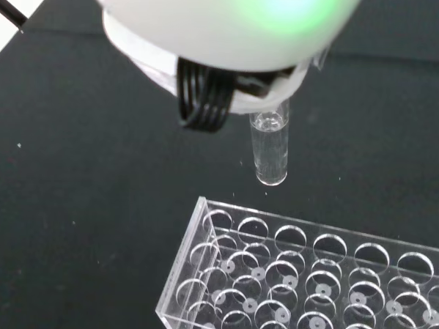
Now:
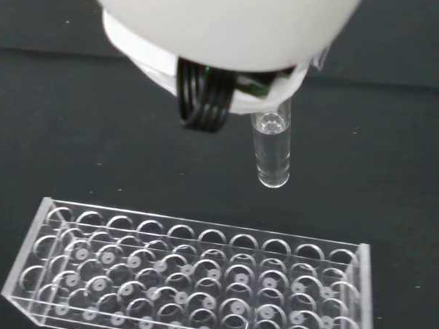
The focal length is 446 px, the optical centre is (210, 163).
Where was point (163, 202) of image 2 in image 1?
[318, 212]
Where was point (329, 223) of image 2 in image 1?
out of view
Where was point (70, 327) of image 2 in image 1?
out of view
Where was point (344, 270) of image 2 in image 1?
out of view
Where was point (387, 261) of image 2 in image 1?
out of view
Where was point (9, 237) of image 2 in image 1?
[145, 239]
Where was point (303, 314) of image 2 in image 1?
out of view
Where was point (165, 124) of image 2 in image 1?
[314, 120]
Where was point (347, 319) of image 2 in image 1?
out of view
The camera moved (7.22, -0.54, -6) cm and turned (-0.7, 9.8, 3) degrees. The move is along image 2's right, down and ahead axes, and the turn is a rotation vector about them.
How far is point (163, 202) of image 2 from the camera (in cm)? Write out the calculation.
Same point in image 1: (318, 212)
Lens distortion: small
Without the rotation = (318, 212) rotated by (0.7, -9.8, -3) degrees = (242, 202)
Parallax in x = 242 - 163 = 79 px
Pixels from centre = 242 - 210 = 32 px
Depth = (focal length · move right - pixels from centre · move ahead) / parallax = (446 · 7.22 - 32 · (-6)) / 79 = (3220.12 - (-192)) / 79 = 3412.12 / 79 = 43.2 cm
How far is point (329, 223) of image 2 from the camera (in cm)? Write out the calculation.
Same point in image 1: out of view, so can't triangulate
Depth ≈ 41.7 cm
